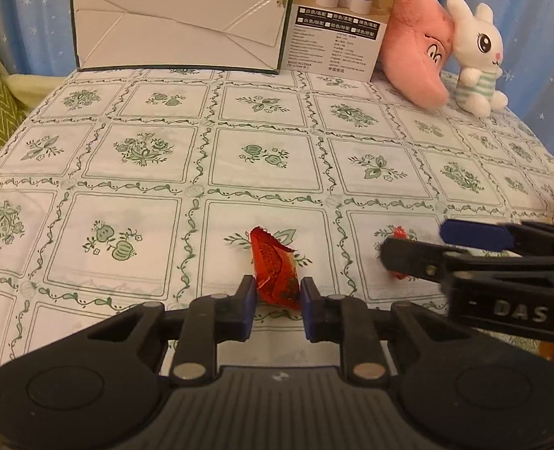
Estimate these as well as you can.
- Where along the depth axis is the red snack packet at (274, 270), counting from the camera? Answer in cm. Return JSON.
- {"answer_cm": 15.3}
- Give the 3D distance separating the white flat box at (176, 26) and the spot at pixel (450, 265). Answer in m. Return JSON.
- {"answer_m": 0.356}
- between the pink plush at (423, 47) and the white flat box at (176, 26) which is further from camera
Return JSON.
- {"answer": "pink plush"}
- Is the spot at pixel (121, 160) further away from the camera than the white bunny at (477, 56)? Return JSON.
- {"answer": false}
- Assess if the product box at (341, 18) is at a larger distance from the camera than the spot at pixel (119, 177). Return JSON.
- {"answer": true}
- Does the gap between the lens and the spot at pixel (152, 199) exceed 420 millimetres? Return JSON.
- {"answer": false}
